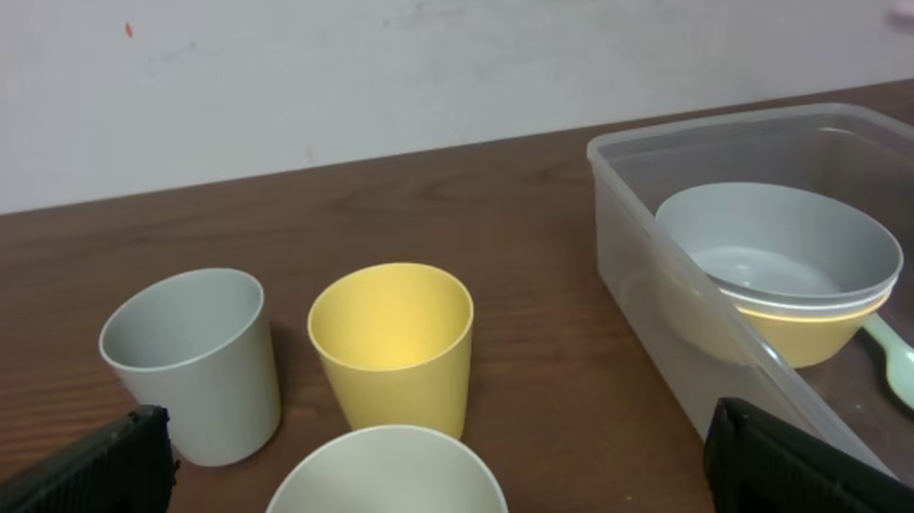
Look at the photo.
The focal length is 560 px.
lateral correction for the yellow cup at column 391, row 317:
left
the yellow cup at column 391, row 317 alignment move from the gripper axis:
left 1.9 centimetres / down 10.0 centimetres
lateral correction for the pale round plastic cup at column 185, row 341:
left
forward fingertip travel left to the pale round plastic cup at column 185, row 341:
17.8 centimetres
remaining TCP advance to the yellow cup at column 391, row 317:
17.9 centimetres
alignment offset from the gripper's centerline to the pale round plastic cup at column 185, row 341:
left 13.3 centimetres / down 11.6 centimetres
